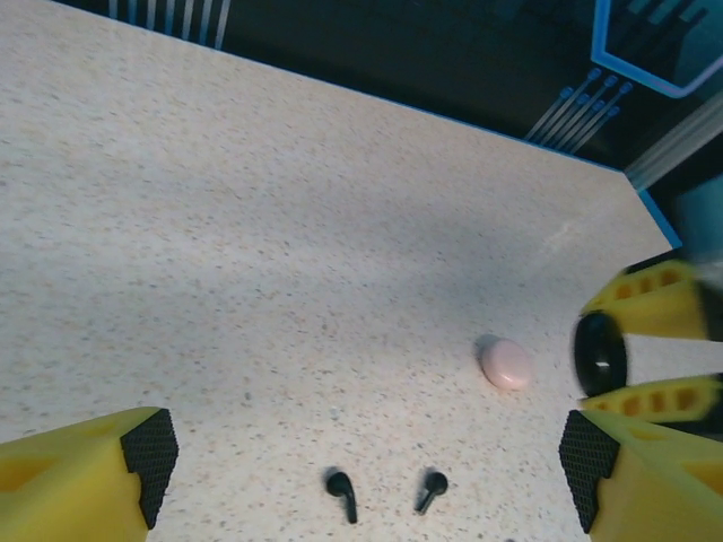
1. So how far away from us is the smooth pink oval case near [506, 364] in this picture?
0.395 meters
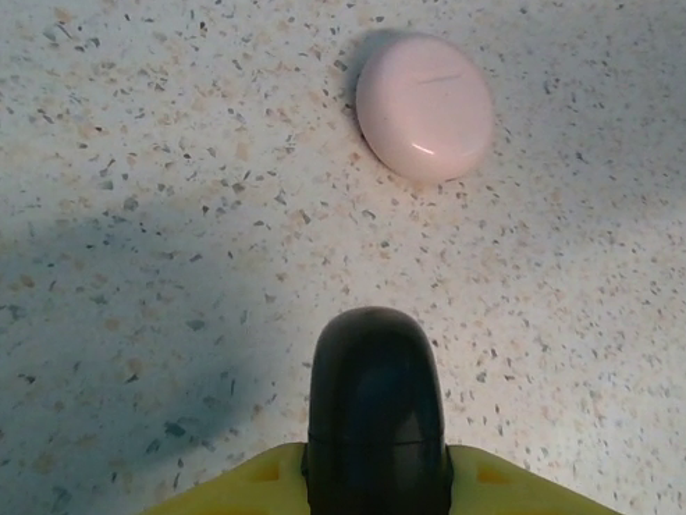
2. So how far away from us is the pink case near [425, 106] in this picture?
0.169 meters
